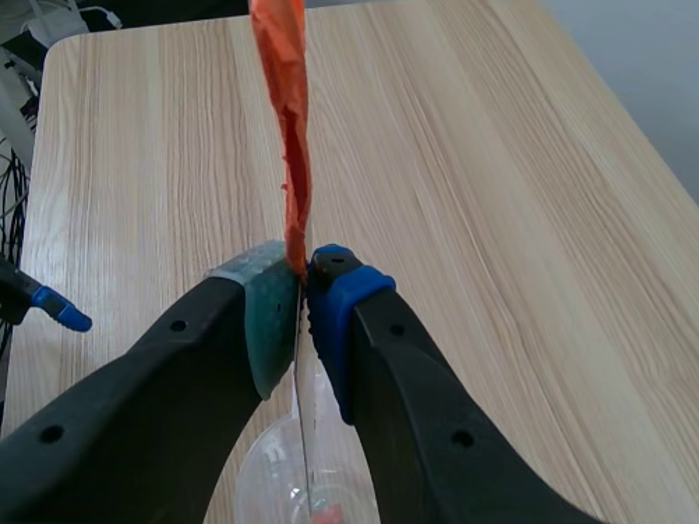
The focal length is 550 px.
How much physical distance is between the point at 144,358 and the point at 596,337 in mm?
424

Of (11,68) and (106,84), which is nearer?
(106,84)

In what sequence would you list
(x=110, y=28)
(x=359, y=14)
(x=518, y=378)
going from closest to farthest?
(x=518, y=378) < (x=359, y=14) < (x=110, y=28)

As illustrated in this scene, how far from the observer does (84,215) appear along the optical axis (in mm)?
485

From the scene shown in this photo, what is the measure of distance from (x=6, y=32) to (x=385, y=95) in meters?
1.789

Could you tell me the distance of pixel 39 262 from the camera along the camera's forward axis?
45.7 centimetres

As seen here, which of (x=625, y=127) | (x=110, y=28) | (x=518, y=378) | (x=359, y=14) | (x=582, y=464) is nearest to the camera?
(x=582, y=464)

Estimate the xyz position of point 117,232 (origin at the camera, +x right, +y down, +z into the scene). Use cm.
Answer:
(-20.2, -2.6, 47.6)

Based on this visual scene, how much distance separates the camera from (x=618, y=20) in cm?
90.1

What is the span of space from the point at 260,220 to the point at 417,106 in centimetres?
21.7

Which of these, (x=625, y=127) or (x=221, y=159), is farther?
(x=625, y=127)

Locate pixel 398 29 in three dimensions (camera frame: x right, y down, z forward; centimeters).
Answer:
(5.9, -27.8, 64.6)

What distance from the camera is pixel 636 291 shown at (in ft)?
1.502

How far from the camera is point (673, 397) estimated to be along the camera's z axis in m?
0.408

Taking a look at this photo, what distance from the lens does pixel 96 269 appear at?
17.91 inches

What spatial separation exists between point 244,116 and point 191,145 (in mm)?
64

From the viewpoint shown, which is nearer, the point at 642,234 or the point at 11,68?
the point at 642,234

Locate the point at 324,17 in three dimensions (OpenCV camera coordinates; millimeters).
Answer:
(-30, -298, 655)

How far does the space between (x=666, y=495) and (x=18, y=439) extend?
0.423m

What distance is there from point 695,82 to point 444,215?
654 mm

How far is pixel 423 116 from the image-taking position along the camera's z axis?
566 millimetres

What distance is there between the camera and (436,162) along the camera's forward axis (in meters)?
0.531

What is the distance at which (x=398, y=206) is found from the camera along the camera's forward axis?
0.500 meters
